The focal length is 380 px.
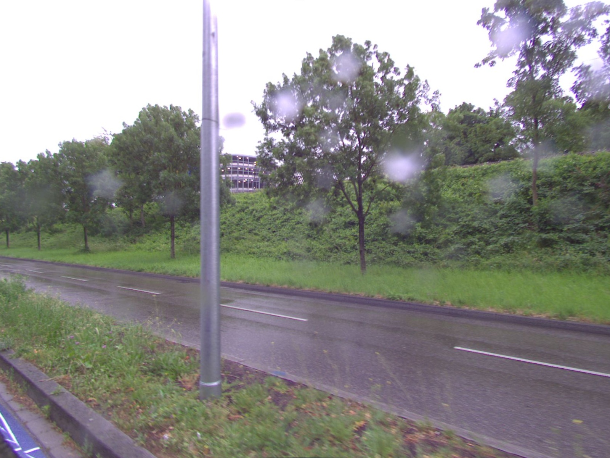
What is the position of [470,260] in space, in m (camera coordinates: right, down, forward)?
(6.77, 1.23, 15.60)

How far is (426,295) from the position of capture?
10.1 meters

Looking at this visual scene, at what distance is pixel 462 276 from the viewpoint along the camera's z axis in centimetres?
1268

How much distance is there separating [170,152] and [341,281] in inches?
614

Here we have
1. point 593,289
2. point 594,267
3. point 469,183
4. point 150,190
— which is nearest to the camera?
point 593,289

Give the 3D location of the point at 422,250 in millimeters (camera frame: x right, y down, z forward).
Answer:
(5439, 965, 17697)

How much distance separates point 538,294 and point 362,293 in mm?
4378

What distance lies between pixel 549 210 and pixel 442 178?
267 inches

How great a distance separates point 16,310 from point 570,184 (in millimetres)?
21050

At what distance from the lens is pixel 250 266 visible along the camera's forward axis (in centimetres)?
1811

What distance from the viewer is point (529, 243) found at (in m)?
15.8

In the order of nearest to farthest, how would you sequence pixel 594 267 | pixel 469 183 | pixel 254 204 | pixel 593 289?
pixel 593 289 → pixel 594 267 → pixel 469 183 → pixel 254 204

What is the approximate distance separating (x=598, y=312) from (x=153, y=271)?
1778 centimetres

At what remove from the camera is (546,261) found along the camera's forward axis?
14179mm

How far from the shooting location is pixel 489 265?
14840 mm

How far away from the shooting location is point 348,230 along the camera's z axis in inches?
908

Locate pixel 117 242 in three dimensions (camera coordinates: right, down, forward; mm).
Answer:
(-20589, 1495, 41538)

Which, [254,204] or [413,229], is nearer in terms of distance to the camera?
[413,229]

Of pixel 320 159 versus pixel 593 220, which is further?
pixel 593 220

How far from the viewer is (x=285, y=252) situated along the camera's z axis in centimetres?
2183

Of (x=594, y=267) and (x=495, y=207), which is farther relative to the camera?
(x=495, y=207)

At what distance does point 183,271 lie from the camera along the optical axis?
17.1m

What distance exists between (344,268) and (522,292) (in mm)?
8838
